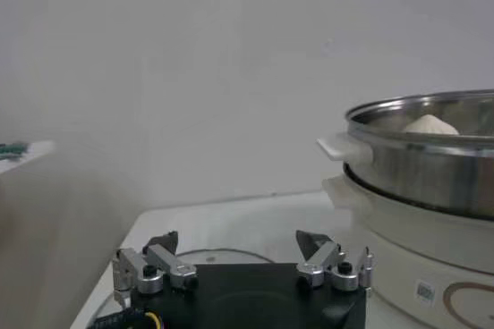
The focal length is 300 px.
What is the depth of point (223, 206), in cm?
68.4
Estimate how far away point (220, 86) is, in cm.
62.9
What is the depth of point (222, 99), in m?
0.638
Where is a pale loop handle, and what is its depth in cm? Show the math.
Location: (344, 148)
Edge pixels: (322, 148), (371, 148)
Size in the image = 371 - 322 = 49 px
Real size: about 5.3 cm
Distance = focal length * real size / size in the image = 300 * 5.3 / 49 = 32.4 cm
